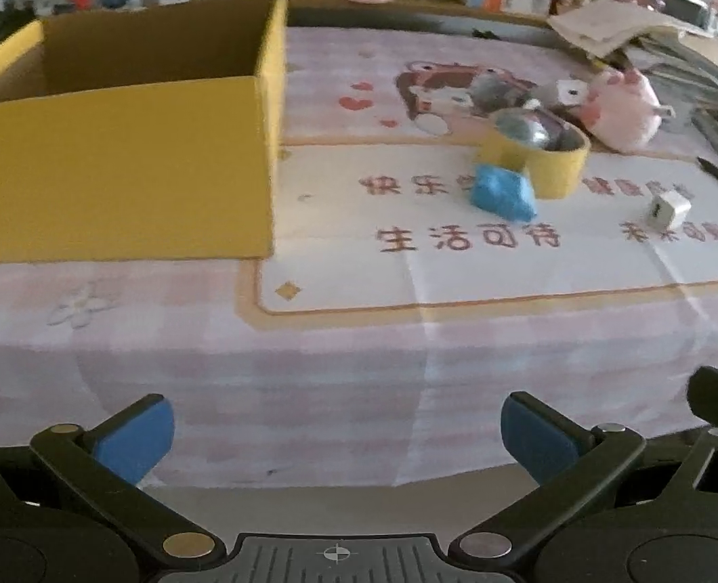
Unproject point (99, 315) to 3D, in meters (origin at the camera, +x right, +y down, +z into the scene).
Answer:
(-0.146, 0.015, 0.259)

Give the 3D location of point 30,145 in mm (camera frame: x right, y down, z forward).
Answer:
(-177, -78, 224)

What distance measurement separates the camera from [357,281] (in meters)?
0.295

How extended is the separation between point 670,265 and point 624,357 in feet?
0.322

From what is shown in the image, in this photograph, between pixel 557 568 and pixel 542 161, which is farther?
pixel 542 161

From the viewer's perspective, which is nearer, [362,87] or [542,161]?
[542,161]

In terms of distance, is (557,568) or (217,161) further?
(217,161)

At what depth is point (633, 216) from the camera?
370 millimetres

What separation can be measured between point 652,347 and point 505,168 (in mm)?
171

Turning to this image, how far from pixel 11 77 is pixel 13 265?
0.555ft

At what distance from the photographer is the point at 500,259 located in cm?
31.7

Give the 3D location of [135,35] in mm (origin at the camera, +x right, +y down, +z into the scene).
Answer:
(-194, -222, 368)

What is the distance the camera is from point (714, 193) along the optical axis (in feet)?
1.380

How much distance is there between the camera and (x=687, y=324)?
288mm

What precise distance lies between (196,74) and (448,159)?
234mm

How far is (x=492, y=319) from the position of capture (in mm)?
281

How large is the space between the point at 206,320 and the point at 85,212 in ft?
0.322

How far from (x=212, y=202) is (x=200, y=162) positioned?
26 millimetres

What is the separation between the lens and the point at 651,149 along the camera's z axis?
0.469 metres

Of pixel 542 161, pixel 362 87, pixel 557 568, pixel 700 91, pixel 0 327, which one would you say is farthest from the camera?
pixel 700 91

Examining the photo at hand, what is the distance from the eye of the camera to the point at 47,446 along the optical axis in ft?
0.267

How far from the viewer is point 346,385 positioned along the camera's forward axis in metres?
0.275

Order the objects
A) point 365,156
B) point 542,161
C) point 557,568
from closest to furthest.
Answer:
point 557,568
point 542,161
point 365,156
